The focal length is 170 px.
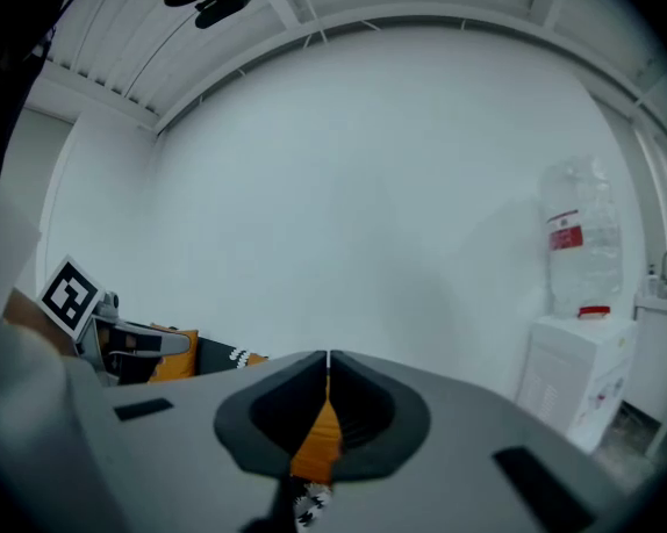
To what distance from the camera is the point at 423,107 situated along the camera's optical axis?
52.1cm

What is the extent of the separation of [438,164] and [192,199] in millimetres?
1383

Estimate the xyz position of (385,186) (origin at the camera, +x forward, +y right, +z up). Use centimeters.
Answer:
(57.6, 18.5, 28.5)

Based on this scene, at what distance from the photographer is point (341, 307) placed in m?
0.617

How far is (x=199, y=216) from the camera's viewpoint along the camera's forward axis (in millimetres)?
889

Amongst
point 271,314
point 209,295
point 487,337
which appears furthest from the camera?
point 209,295

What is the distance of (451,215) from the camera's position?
1.661 ft

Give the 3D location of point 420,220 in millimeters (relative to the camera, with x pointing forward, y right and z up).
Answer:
(540, 290, 154)

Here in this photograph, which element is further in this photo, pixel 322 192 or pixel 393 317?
pixel 322 192

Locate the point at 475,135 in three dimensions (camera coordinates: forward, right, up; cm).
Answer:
(46.1, 55.0, 49.7)

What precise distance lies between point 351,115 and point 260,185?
521 mm

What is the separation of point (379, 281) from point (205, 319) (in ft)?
3.164

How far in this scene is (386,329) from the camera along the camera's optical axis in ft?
1.856

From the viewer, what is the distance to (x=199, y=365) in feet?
2.371

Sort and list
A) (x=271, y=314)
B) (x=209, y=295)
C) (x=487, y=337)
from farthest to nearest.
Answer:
(x=209, y=295), (x=271, y=314), (x=487, y=337)

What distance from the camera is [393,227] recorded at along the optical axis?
1.862 ft

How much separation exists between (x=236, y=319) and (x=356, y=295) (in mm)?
597

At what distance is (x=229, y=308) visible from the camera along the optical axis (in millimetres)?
788

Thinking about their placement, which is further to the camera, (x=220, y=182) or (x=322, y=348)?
(x=220, y=182)

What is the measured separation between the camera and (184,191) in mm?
976

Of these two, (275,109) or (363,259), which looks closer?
(363,259)

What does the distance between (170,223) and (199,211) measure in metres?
0.450

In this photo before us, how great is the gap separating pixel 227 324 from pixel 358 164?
95.8cm
